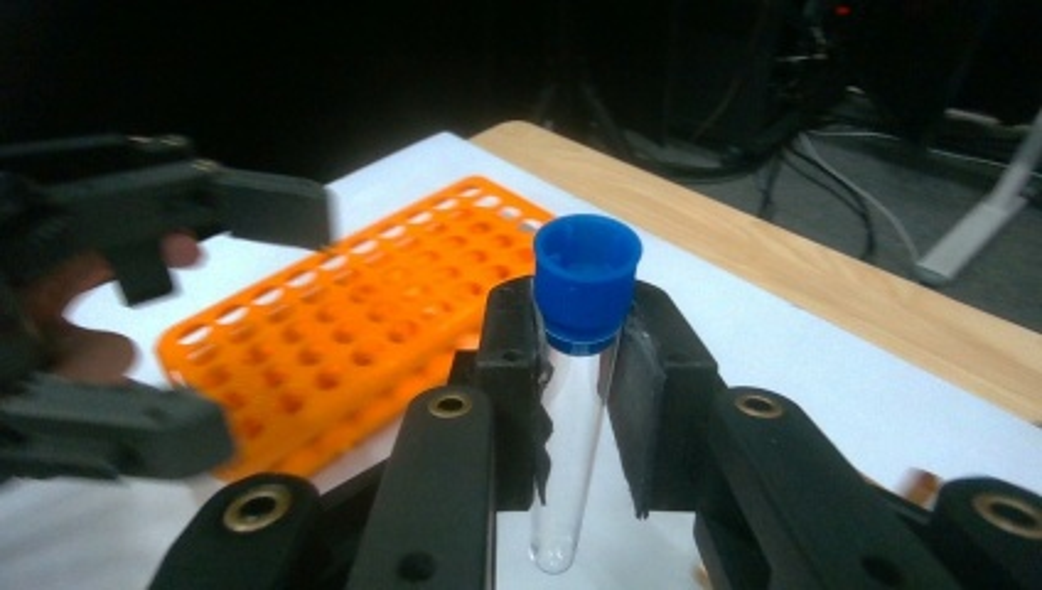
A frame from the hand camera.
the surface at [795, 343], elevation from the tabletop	0.0 centimetres.
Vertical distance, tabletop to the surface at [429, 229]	4.6 centimetres.
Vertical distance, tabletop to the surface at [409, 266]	4.9 centimetres.
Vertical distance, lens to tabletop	25.4 centimetres.
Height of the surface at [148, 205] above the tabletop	17.3 centimetres.
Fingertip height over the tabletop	17.3 centimetres.
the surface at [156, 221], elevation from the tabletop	16.8 centimetres.
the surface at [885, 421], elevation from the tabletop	0.0 centimetres.
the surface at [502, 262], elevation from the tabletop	4.8 centimetres.
